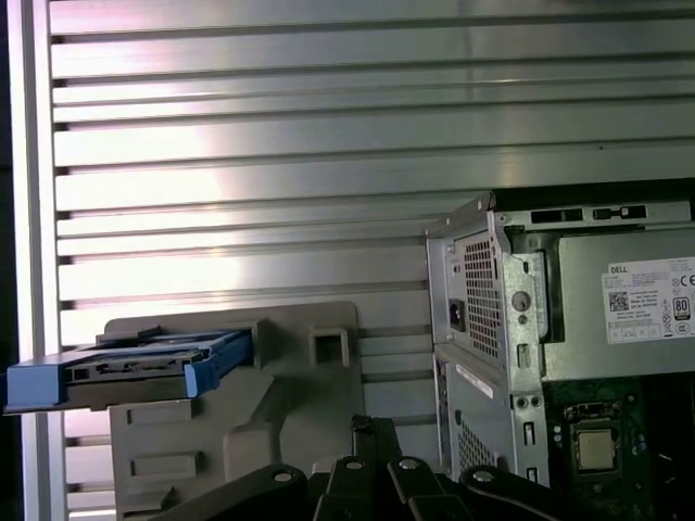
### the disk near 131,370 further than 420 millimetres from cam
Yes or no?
no

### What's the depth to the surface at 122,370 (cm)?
roughly 22.4 centimetres

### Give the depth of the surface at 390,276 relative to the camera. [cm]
roughly 38.3 centimetres

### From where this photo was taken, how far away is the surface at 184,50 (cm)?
roughly 38.5 centimetres

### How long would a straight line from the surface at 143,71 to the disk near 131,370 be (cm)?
roughly 29.0 centimetres

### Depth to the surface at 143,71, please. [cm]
roughly 38.4 centimetres

